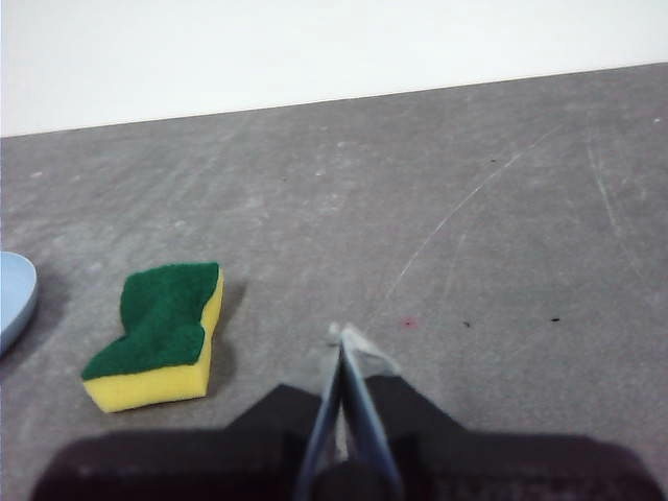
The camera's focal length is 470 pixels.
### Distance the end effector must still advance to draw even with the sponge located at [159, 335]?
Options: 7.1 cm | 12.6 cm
12.6 cm

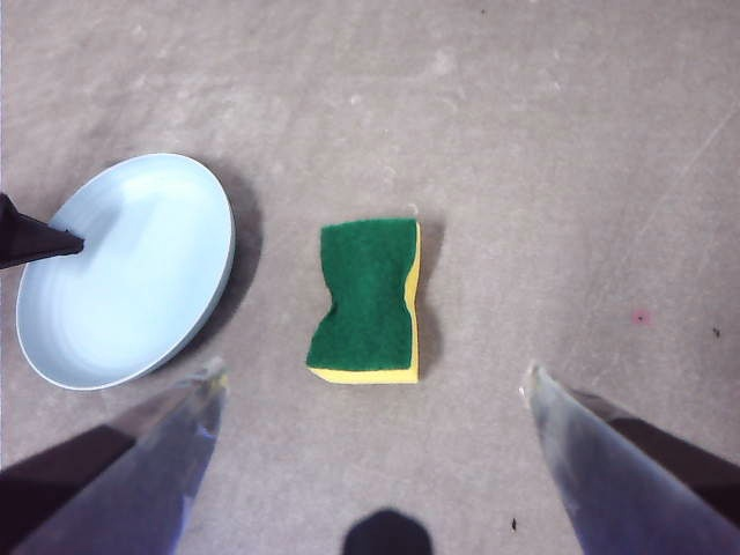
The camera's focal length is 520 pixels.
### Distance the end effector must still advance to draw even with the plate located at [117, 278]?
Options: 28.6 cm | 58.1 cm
28.6 cm

